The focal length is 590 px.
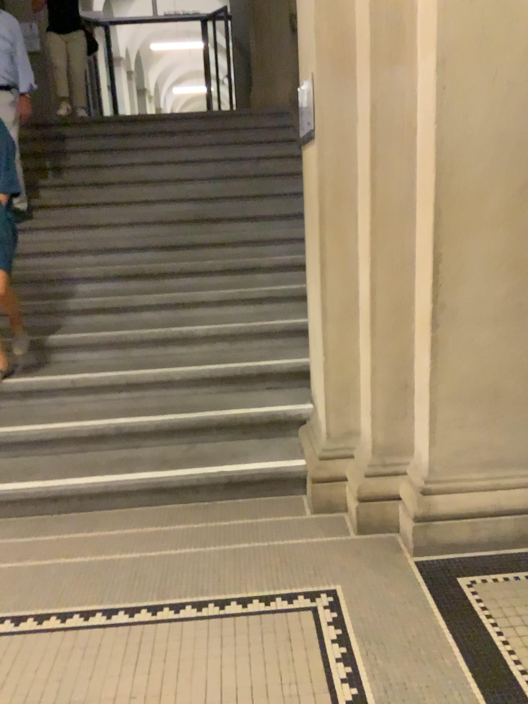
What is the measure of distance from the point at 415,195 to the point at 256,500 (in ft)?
4.96

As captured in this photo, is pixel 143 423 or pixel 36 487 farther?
pixel 143 423

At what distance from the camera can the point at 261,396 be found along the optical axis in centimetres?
318

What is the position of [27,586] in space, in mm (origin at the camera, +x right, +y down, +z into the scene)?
(-886, 909, 2230)

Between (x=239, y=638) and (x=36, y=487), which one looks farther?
(x=36, y=487)

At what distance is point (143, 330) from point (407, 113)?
209cm

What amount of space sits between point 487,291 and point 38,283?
9.88 feet

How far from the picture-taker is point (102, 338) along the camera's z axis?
3.59 meters

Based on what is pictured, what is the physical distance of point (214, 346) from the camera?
3.51 metres

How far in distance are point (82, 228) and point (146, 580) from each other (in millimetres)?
3071

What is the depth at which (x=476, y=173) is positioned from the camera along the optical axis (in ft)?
6.63

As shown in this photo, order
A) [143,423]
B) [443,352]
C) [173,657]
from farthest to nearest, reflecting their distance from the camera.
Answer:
[143,423] → [443,352] → [173,657]

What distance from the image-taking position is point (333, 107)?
2.30m

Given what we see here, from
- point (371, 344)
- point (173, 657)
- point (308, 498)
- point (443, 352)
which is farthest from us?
point (308, 498)

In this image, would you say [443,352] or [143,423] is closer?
[443,352]

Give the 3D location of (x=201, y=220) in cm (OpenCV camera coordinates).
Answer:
(-47, -95, 452)

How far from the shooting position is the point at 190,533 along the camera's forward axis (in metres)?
2.52

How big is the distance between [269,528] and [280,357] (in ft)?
3.75

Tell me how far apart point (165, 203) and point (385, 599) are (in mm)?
3569

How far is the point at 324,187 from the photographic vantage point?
2471mm

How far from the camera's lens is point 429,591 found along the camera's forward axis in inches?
82.2

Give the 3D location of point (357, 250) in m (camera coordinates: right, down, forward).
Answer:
(0.38, -0.38, 2.38)

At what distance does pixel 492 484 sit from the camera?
2.26 meters
